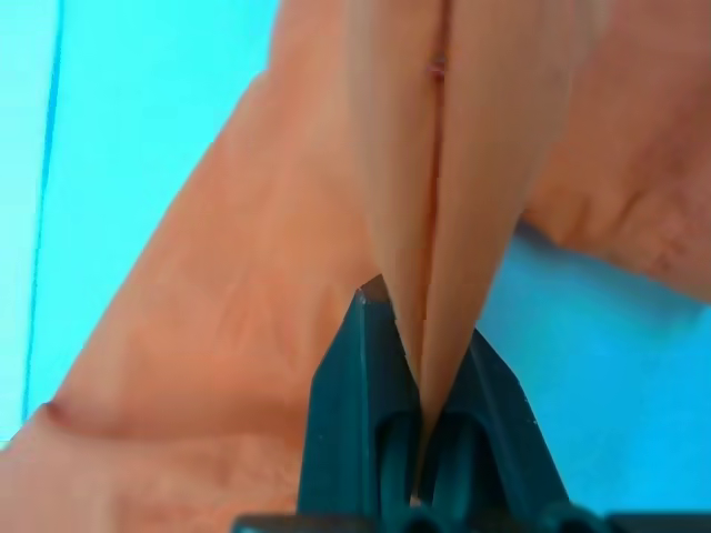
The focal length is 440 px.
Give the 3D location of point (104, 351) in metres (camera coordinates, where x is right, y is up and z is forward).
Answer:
(-0.077, -0.027, 0.134)

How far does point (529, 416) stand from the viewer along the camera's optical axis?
63 millimetres

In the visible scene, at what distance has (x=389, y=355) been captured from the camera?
0.217 ft

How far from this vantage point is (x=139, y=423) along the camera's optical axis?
0.418 feet

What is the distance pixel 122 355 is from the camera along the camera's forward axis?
131 mm

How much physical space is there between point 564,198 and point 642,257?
26 mm

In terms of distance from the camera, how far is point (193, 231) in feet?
0.43

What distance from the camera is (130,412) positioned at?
12.8 centimetres

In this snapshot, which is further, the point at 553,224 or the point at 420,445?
the point at 553,224

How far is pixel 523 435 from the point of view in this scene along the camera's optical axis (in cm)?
6.1

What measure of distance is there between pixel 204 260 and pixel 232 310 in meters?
0.02

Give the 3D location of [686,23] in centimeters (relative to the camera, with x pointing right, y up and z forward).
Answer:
(9.5, 6.8, 12.2)

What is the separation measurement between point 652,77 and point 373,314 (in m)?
0.11

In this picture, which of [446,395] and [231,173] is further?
[231,173]

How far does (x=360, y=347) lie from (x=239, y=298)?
65 millimetres

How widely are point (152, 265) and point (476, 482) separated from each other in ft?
0.37

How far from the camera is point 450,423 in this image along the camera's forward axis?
63 millimetres

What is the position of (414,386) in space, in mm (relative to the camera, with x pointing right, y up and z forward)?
(9, -18, 63)

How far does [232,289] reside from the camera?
0.12 metres

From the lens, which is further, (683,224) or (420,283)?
(683,224)

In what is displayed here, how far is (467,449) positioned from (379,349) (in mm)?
19
